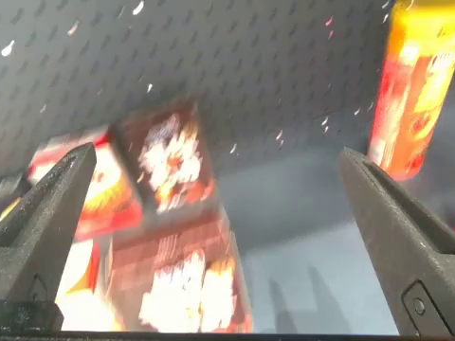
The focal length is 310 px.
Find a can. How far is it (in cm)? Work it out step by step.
Pixel: (414, 85)
Edges: (383, 70), (446, 92)
Span in the image = √((446 - 383)² + (92 - 70)²) = 67 px
Actual span ≈ 7.0 cm
Distance = focal length · actual span / span in the image = 310 · 7.0 / 67 = 32.4 cm
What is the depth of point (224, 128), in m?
0.458
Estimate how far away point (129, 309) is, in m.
0.246
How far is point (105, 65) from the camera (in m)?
0.371
